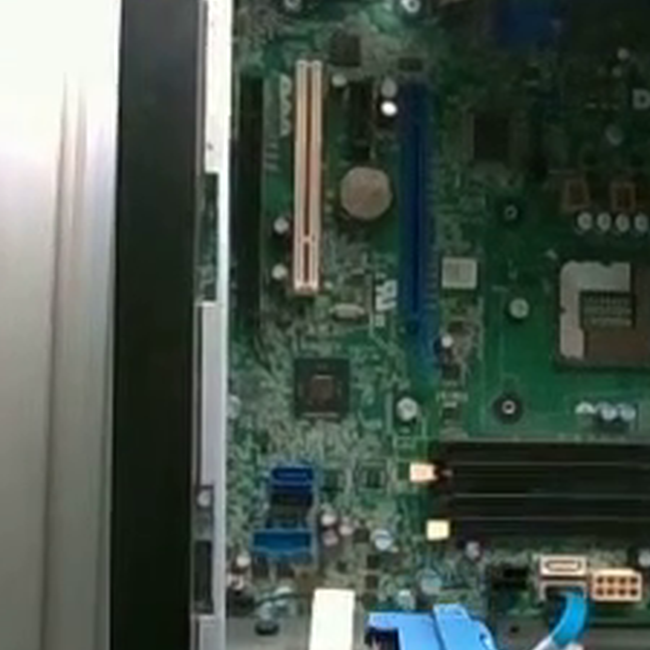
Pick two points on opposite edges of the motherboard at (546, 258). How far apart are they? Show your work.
Real size ≈ 21.3 cm
Opposite edges: (545, 43), (549, 597)
Size in the image = sqrt((549 - 545)^2 + (597 - 43)^2) = 554 px
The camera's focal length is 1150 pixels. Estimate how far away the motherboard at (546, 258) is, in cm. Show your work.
Distance = focal length * real size / size in the image = 1150 * 21.3 / 554 = 44.2 cm
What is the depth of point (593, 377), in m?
0.438
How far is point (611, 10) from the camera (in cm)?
39.8
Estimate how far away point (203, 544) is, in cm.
27.4
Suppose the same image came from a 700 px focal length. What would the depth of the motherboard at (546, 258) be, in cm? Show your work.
Distance = focal length * real size / size in the image = 700 * 21.3 / 554 = 26.9 cm
